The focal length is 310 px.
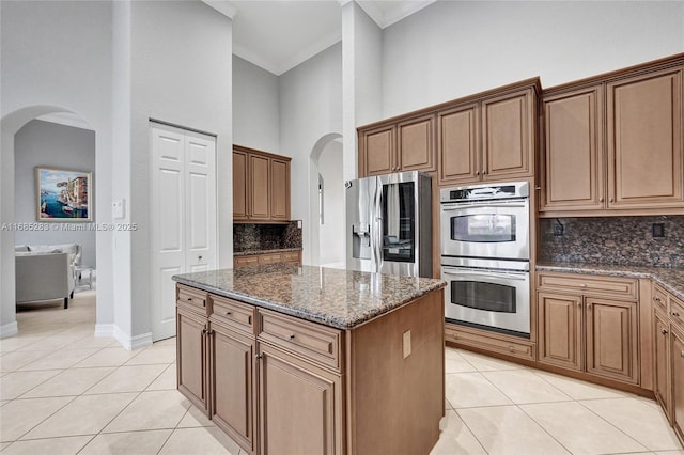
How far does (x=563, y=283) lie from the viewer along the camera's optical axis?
2377mm

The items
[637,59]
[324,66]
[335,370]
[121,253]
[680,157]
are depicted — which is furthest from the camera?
[324,66]

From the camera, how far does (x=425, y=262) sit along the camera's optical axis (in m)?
3.05

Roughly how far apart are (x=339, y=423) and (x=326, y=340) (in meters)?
0.28

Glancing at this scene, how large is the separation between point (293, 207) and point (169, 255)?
2.22m

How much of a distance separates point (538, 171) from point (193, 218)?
358cm

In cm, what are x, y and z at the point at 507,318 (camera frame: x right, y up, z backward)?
(141, -78, -262)

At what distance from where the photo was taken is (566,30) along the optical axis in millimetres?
2883

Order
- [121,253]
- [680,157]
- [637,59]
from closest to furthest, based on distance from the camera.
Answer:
[680,157] → [637,59] → [121,253]

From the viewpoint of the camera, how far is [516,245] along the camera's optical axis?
2557 millimetres

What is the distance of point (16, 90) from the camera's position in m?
3.25

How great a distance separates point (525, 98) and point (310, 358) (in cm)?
267

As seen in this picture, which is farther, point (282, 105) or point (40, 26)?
point (282, 105)

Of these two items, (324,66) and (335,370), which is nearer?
(335,370)

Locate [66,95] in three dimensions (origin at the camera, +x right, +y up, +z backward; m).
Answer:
(-3.05, 1.46, -3.40)

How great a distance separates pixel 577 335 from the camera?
7.61 ft

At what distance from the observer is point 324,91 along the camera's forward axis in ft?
16.0

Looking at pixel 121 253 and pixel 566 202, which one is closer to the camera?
pixel 566 202

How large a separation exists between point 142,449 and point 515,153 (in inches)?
130

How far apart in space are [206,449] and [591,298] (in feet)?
8.98

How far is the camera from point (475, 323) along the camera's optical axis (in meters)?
2.79

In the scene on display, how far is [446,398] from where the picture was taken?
2154 millimetres

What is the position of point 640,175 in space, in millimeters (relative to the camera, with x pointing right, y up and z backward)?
(2233, 387, -2291)
